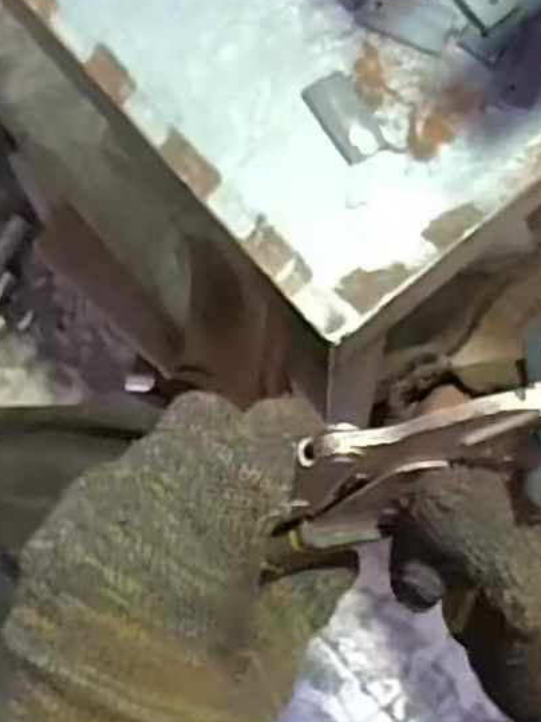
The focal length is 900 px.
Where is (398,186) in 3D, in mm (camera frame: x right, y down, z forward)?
(65, -87, 459)

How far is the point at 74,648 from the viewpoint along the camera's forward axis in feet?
0.897

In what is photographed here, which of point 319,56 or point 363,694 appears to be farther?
point 363,694

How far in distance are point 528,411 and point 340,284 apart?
20.8cm

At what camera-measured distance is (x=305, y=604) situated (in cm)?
31.3

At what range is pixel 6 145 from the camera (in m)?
1.052

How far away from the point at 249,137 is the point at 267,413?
24.2 cm

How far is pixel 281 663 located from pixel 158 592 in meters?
0.062

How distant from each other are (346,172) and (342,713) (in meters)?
0.593

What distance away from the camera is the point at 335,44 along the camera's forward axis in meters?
0.487

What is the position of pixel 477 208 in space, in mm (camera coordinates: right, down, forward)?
(103, -75, 452)

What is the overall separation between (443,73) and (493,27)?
0.110ft

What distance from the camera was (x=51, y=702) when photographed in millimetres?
273

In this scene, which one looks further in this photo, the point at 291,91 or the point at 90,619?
the point at 291,91

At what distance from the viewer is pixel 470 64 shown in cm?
47.7

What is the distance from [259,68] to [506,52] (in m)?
0.128

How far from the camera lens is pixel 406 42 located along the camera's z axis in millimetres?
487

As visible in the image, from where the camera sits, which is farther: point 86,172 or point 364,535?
point 86,172

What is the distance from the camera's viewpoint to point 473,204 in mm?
454

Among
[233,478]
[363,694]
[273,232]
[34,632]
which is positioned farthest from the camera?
[363,694]

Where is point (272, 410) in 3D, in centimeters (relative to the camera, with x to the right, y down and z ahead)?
(0.1, 1.5, 27.0)

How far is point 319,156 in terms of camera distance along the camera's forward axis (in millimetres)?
468

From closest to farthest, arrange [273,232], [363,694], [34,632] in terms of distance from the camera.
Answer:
[34,632]
[273,232]
[363,694]
